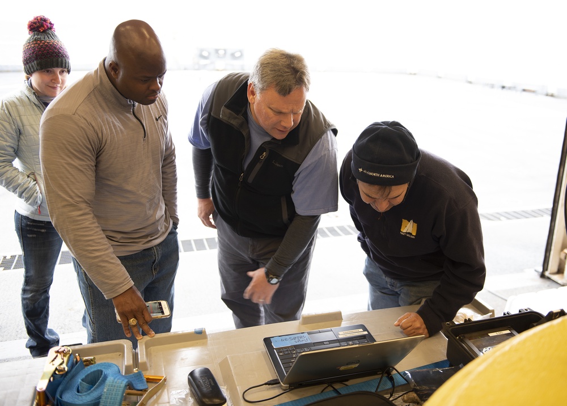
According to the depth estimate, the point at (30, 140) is 2.5 metres from the camera.
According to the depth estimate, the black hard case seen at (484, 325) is 1.9 metres from the camera.
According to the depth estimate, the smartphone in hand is 2.0 metres from the camera.
